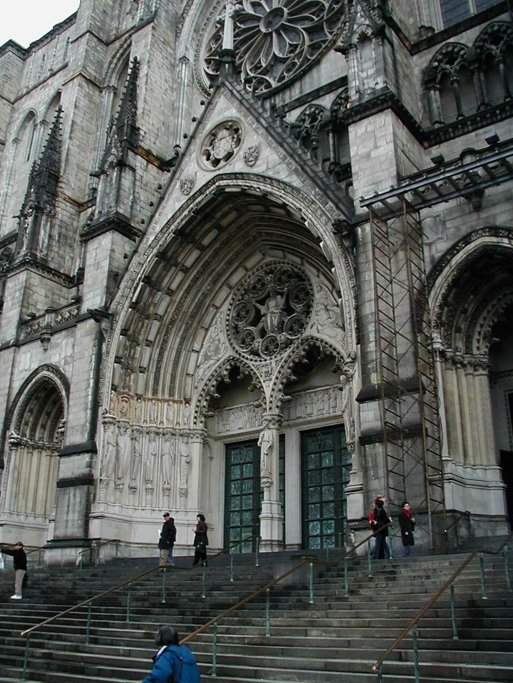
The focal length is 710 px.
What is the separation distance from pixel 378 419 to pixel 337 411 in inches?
162

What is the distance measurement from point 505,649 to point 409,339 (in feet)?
22.8

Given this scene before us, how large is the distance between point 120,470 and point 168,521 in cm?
361

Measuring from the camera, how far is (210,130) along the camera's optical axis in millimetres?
18969

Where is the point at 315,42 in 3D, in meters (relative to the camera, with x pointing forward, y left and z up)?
(21.80, -1.81, 9.16)

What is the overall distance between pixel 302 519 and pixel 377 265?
21.9 feet

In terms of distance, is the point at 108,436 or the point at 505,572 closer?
the point at 505,572

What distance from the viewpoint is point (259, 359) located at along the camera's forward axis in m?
18.3

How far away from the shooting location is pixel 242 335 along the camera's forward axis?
19047 mm

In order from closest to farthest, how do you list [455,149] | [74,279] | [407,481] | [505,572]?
[505,572], [407,481], [455,149], [74,279]

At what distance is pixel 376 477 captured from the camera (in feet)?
42.1

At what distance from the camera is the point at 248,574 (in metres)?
11.9

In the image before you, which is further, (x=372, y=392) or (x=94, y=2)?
(x=94, y=2)

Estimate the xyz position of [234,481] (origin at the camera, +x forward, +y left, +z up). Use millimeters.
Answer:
(19109, 596, -3769)

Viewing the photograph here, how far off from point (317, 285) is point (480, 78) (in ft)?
20.4

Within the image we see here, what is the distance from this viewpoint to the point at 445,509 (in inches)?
496

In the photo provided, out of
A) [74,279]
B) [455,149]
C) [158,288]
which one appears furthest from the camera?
[74,279]

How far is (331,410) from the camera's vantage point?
17.5 m

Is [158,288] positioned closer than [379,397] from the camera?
No

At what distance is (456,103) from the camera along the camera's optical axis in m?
17.0

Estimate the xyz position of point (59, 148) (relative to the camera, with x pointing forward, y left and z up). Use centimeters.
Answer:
(2528, 702, 689)

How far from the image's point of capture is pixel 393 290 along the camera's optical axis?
1407cm

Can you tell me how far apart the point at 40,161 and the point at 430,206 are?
15.9 meters
